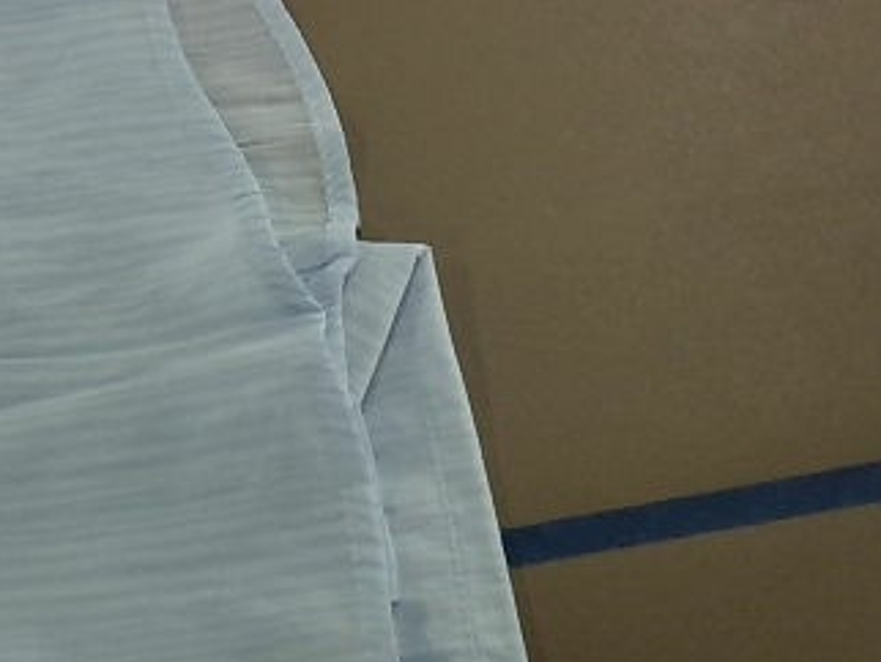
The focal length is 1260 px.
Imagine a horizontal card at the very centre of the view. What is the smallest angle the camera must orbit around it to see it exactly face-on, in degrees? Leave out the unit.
23
